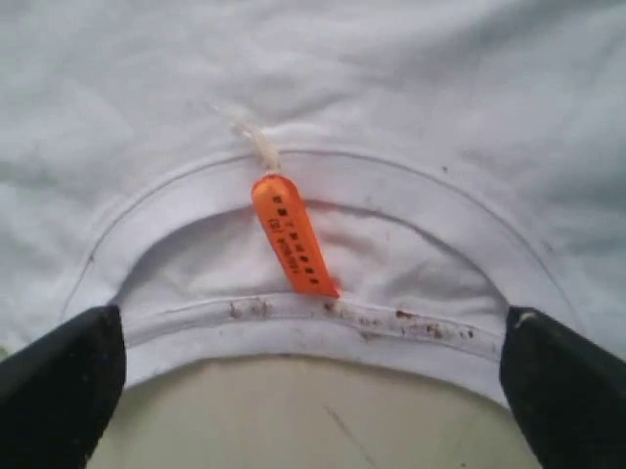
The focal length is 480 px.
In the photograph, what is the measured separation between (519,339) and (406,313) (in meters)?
0.068

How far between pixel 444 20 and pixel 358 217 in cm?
7.0

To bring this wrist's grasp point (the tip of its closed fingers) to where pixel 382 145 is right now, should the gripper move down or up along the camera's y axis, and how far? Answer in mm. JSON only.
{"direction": "up", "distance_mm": 55}

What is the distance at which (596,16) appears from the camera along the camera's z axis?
148 millimetres

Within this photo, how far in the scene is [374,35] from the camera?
15.9 centimetres

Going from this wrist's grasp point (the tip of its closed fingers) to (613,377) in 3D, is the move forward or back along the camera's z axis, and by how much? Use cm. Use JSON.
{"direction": "back", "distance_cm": 3.6}

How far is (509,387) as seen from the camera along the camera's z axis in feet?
0.381

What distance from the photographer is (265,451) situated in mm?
208

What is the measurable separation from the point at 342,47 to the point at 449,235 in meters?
0.073

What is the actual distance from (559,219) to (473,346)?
5.4 cm

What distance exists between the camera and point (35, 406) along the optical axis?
0.084 metres

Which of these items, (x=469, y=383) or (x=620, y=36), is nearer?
(x=620, y=36)

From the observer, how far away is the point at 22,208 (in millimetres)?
200

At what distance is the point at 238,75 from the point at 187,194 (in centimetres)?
4.9

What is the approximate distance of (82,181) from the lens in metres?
0.192

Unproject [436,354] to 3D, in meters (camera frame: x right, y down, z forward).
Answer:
(0.047, 0.052, 0.179)

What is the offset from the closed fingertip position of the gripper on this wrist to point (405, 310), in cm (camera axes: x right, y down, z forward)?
(3.3, 0.4, 5.7)

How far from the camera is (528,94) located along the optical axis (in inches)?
6.15

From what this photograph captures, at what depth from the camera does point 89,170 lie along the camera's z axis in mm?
191

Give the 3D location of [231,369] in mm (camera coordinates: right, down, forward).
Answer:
(-33, 66, 202)

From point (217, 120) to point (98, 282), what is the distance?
8.8cm

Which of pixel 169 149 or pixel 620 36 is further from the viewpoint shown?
pixel 169 149

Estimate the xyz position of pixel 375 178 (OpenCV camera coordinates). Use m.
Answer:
(0.023, -0.012, 0.169)

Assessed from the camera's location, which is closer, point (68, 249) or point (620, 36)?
point (620, 36)

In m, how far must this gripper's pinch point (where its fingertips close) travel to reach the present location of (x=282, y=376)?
0.087
